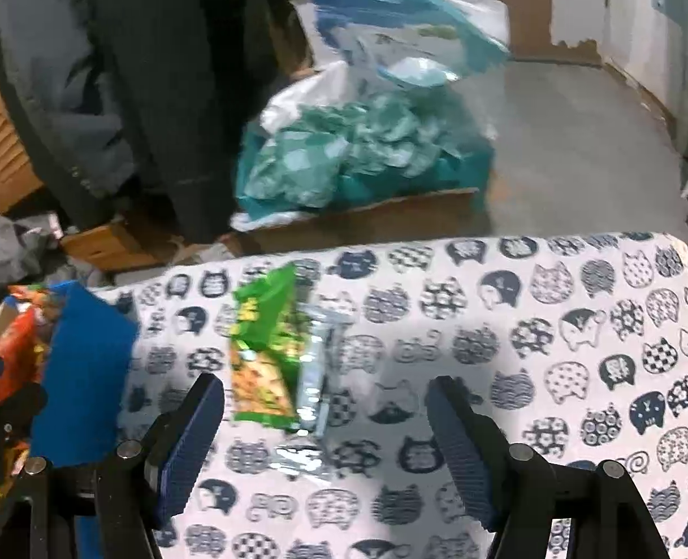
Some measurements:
camera range to the green snack bag at column 265, row 356 ... 26 cm
camera range to the silvery packet at column 315, row 373 ... 28 cm
camera range to the spot at pixel column 380, row 138 ... 37 cm
camera range to the spot at pixel column 85, row 69 ... 38 cm
